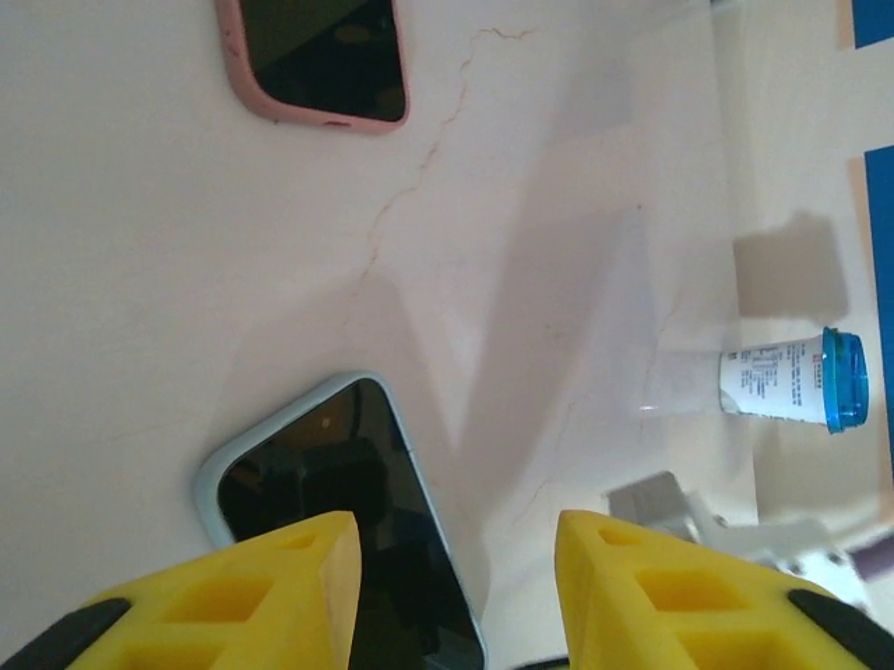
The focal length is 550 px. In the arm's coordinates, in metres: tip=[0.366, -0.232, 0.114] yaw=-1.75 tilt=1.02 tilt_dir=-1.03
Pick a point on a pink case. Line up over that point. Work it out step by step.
Pink case: at (253, 97)
Spot straight below the gripper: (204, 494)
Error right in the image ≈ 0.008 m
Error up in the image ≈ 0.121 m
Image right, in the arm's axes = (cos(yaw), sin(yaw)) = (cos(-1.75), sin(-1.75)) = (-0.178, -0.984)
Image up, in the arm's axes = (-sin(yaw), cos(yaw)) = (0.984, -0.178)
Move = error right · image right + error up · image up = 0.008 · (-0.178, -0.984) + 0.121 · (0.984, -0.178) = (0.118, -0.029) m
Goal = tip + move = (0.366, -0.232) + (0.118, -0.029) = (0.484, -0.261) m
Distance to move = √(0.118² + (-0.029)²) = 0.122 m
Lined up to begin with (within 0.02 m)? 0.122 ≥ 0.02, so no
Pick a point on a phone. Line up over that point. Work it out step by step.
Phone: at (314, 62)
Spot straight below the gripper: (204, 494)
Error right in the image ≈ 0.027 m
Error up in the image ≈ 0.141 m
Image right, in the arm's axes = (cos(yaw), sin(yaw)) = (cos(-1.75), sin(-1.75)) = (-0.178, -0.984)
Image up, in the arm's axes = (-sin(yaw), cos(yaw)) = (0.984, -0.178)
Move = error right · image right + error up · image up = 0.027 · (-0.178, -0.984) + 0.141 · (0.984, -0.178) = (0.134, -0.052) m
Goal = tip + move = (0.366, -0.232) + (0.134, -0.052) = (0.500, -0.284) m
Distance to move = √(0.134² + (-0.052)²) = 0.144 m
Lined up to begin with (within 0.02 m)? 0.144 ≥ 0.02, so no
